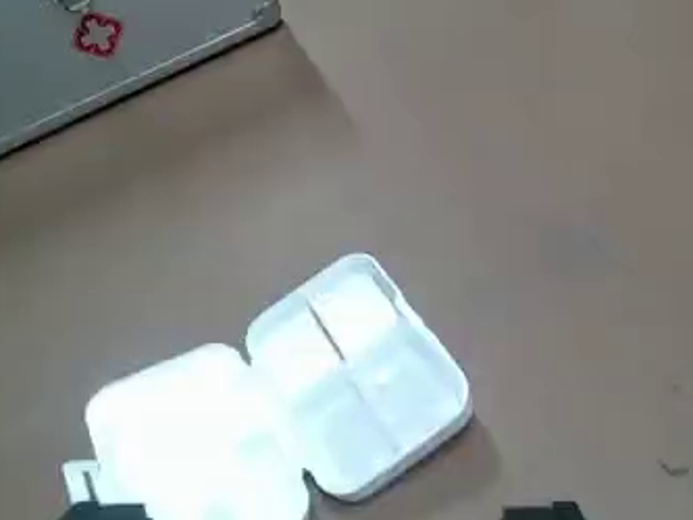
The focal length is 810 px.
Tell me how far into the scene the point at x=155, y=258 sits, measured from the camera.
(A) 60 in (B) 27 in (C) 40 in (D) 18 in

D

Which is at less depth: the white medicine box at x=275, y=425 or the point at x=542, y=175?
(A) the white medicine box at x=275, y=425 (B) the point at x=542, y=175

A

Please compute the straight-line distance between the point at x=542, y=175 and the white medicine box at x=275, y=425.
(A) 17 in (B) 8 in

B

